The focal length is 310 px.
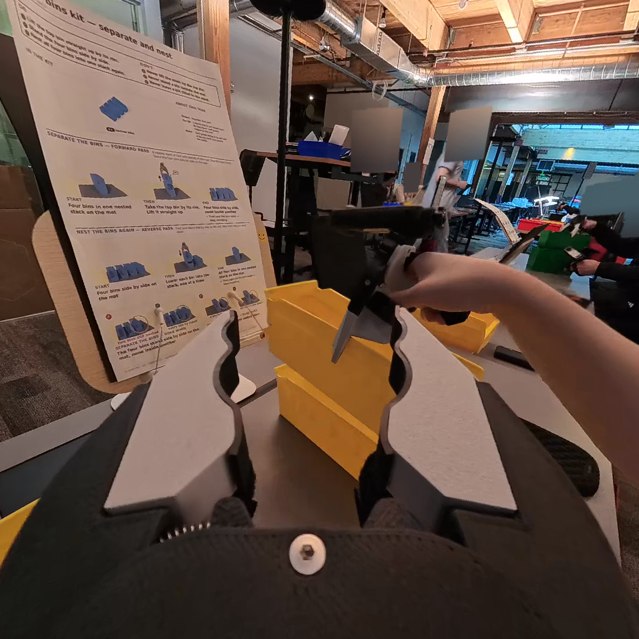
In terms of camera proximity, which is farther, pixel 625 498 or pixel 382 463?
pixel 625 498

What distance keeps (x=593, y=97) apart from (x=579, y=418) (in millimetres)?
6815

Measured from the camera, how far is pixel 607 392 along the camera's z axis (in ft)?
0.811

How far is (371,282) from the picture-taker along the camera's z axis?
334 mm

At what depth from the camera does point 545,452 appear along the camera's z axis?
0.226 feet

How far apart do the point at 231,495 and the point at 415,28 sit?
637.1cm

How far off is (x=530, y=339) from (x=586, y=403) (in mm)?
66

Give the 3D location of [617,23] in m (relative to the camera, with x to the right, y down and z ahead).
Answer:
(3.856, -3.823, 4.311)

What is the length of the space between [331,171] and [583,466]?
8.293 feet

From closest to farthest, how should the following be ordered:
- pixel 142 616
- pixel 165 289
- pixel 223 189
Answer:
pixel 142 616
pixel 165 289
pixel 223 189

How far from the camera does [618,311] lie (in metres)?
1.848

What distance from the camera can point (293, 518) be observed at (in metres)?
0.398

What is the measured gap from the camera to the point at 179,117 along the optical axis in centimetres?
47.2

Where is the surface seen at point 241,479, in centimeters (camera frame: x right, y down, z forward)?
(-2.0, 4.1, 7.7)

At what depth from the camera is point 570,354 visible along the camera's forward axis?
0.851 ft

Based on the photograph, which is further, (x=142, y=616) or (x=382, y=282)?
(x=382, y=282)

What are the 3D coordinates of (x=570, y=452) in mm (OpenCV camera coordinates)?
(445, 238, 546)

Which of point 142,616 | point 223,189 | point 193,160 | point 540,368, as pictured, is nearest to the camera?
point 142,616

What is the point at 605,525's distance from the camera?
444 mm

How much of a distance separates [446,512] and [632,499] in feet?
6.648

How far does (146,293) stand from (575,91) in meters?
6.946

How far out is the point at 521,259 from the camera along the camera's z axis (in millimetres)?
2446
